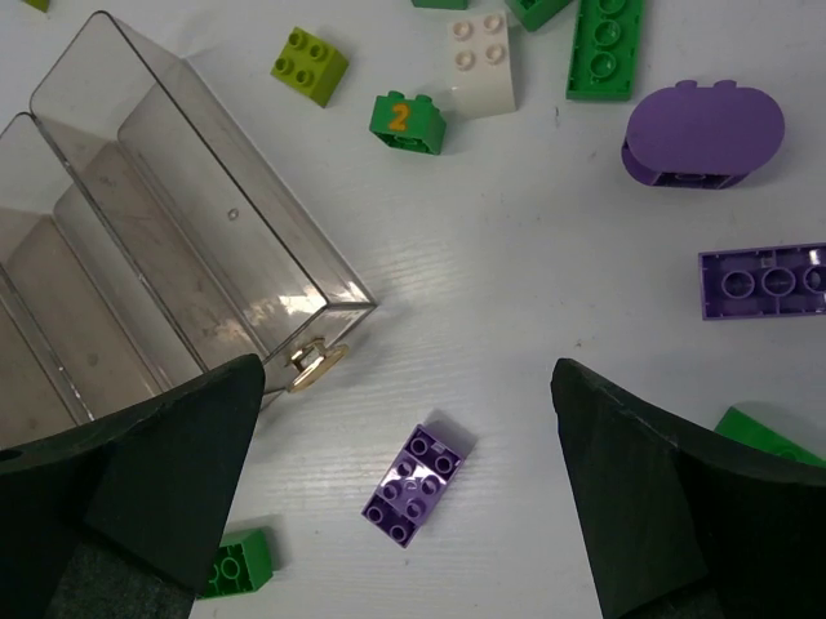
If the arm carries something sideways from the long green brick @ (605,49) to the white brick @ (480,45), which direction does it move across the picture, left or right?
1. left
2. right

1

Would pulling the long green brick @ (605,49) toward the purple brick @ (416,484) mean dragging it to the right in the image?
1. yes
2. no

2

Cropping in from just one edge, from which edge, top or bottom, would the long green brick @ (605,49) survive longer than the purple brick @ (416,484)?
1. top
2. bottom

2

Counting pixel rows from the top of the image, which of the long green brick @ (605,49) or the purple brick @ (416,484) has the lower row index?
1. the purple brick
2. the long green brick

2

